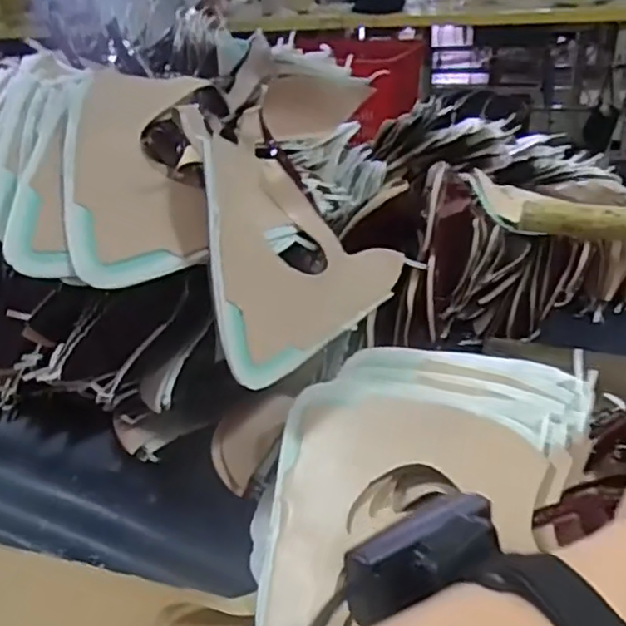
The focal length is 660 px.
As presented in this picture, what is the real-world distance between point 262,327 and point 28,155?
8.24 inches

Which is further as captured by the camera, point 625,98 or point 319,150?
point 625,98

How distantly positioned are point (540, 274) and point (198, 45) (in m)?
0.379

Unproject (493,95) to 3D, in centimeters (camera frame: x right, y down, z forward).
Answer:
(58.7, -70.8, 215.7)

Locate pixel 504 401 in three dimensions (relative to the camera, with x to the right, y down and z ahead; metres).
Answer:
(0.119, 0.055, 0.414)

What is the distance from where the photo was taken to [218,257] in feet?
1.429

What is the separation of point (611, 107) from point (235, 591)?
2.371 meters

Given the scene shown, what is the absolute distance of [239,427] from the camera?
1.677 feet

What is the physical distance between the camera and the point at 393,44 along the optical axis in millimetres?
2444

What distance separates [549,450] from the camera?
38.1 centimetres

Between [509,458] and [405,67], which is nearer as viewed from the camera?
[509,458]

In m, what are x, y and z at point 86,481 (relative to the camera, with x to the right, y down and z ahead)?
(-0.169, 0.126, 0.497)

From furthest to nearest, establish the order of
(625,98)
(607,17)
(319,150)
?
(625,98), (607,17), (319,150)

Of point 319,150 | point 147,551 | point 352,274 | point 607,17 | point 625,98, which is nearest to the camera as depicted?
point 147,551

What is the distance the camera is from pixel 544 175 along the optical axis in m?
0.790

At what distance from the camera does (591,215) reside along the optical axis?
1.541 ft

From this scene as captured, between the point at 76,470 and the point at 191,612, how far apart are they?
17.1cm

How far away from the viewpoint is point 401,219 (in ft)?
2.500

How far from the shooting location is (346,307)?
50.7 cm

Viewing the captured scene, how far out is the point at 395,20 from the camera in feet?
7.799

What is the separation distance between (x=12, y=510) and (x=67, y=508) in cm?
4.5

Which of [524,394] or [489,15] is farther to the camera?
[489,15]

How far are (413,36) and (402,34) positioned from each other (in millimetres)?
41
